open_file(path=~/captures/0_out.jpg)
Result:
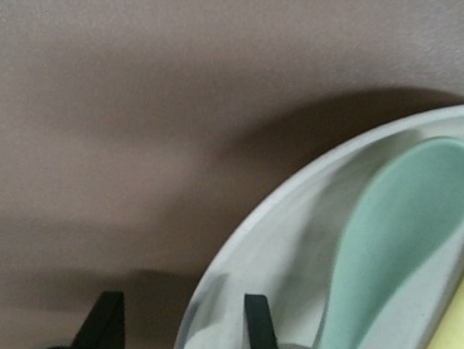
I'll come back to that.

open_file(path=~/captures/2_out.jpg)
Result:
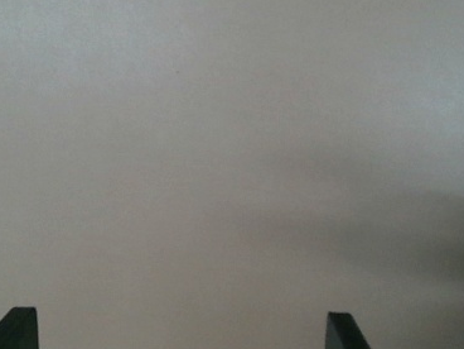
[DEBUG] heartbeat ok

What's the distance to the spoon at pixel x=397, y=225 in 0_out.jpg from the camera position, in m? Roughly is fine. 0.17
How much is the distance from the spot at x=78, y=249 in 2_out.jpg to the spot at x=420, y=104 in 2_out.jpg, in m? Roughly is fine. 0.46
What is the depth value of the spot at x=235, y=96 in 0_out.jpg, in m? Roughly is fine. 0.16
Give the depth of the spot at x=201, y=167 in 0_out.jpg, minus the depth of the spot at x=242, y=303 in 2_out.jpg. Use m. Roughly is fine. -0.46
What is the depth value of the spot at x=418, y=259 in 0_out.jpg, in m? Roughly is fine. 0.18
